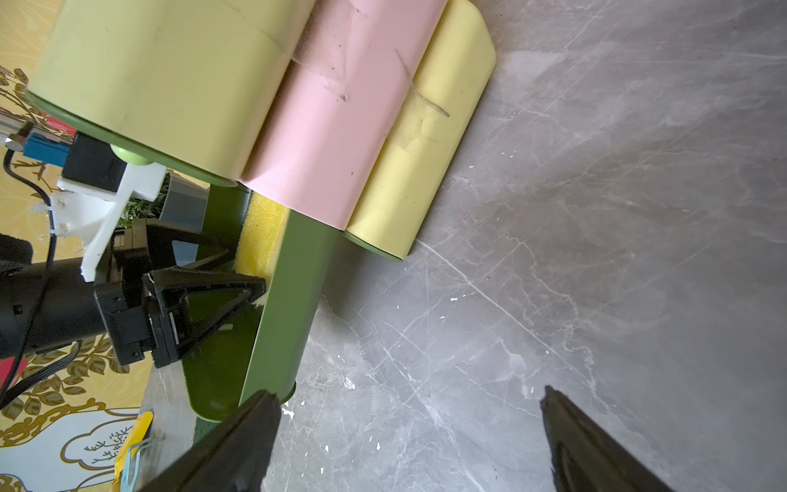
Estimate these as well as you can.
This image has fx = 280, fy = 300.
Which way should I jog the tool to line it up with the drawer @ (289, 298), left or right? Left.
Please report the distance between the fingertips and the sponge. 21.9 cm.
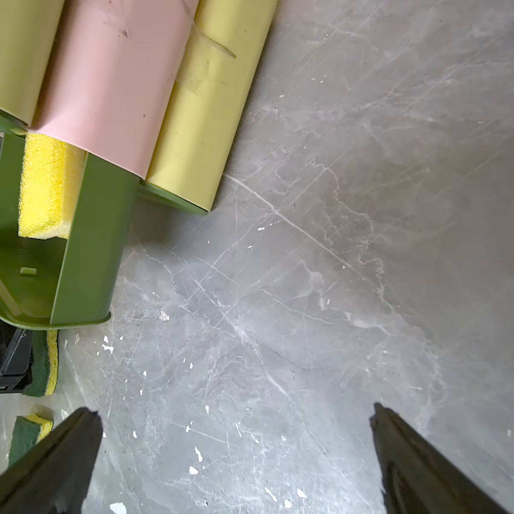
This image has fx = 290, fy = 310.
Which way should I jog the tool to line it up with the yellow sponge @ (46, 187), left or right? Left.
Please report the distance between the fingertips and the dark green drawer @ (82, 249). 14.9 cm.
